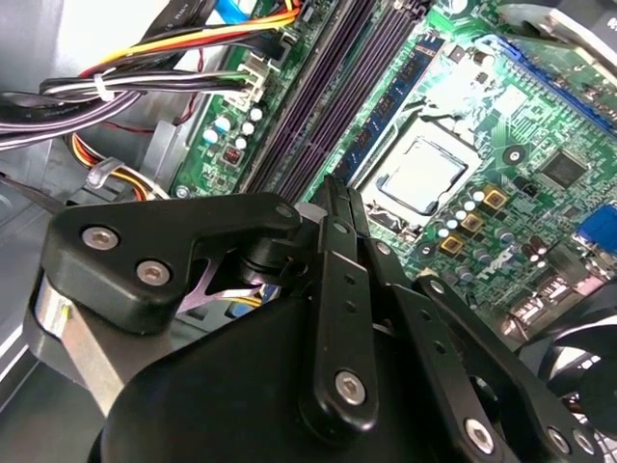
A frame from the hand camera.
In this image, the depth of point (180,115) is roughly 215 millimetres.
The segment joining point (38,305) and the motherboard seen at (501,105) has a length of 210 millimetres.
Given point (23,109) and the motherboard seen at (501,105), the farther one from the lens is the motherboard seen at (501,105).
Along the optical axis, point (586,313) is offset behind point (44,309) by 120 millimetres.
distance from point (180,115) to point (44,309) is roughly 160 millimetres
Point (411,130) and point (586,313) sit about 132 millimetres from each other.
